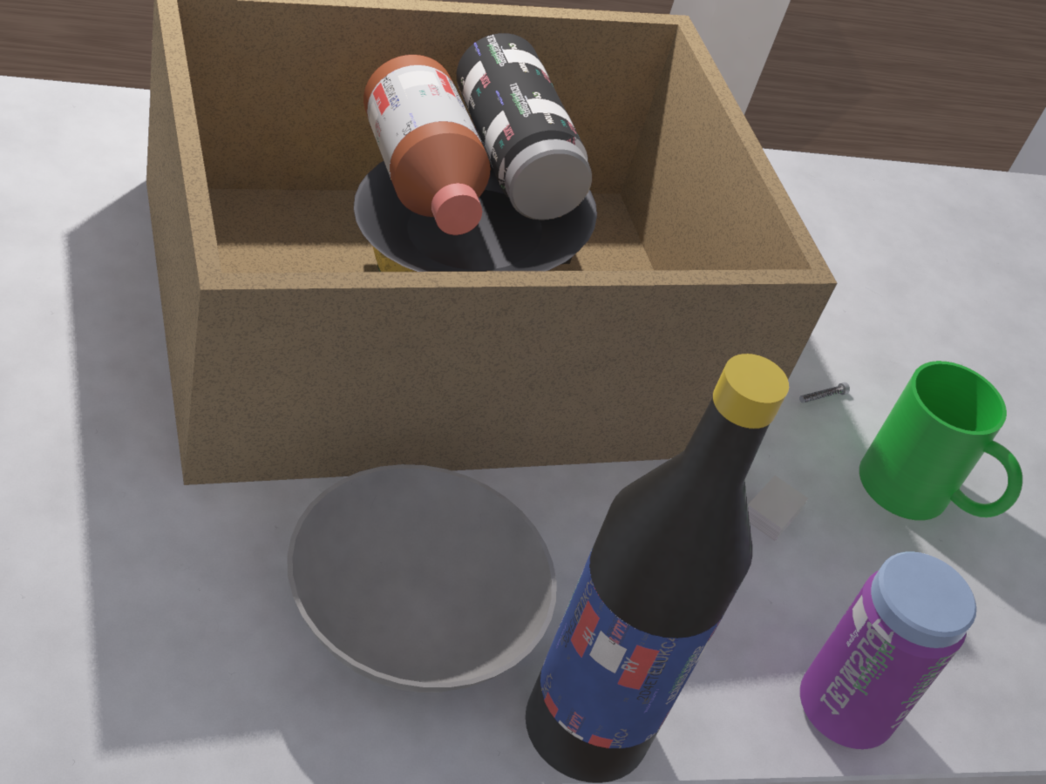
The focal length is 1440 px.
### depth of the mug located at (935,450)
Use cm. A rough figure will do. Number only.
98

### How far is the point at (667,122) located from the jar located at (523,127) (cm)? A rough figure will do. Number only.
21

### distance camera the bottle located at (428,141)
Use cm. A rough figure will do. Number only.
91

